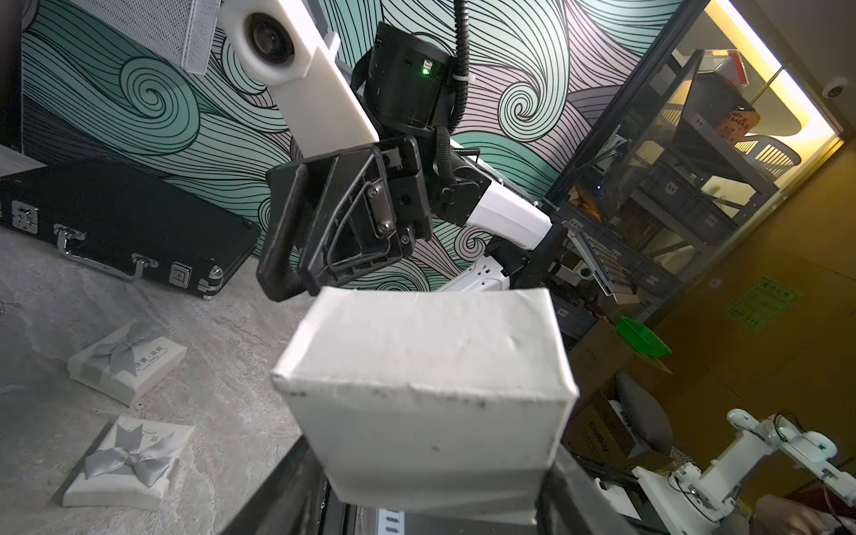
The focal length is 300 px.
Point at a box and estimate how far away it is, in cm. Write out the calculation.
Location: (158, 353)
Endpoints: (106, 336), (150, 388)
Span in pixels = √((150 − 106)² + (388 − 336)²) = 68 px
True span ≈ 7.9 cm
Distance = focal length × true span / span in pixels = 300 × 7.9 / 68 = 34.9 cm
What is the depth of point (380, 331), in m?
0.087
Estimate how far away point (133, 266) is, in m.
0.456
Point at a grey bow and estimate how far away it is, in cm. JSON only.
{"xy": [150, 463], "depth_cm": 30.1}
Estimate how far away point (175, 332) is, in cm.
44.0
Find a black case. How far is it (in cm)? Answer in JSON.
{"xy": [129, 221], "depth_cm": 46.6}
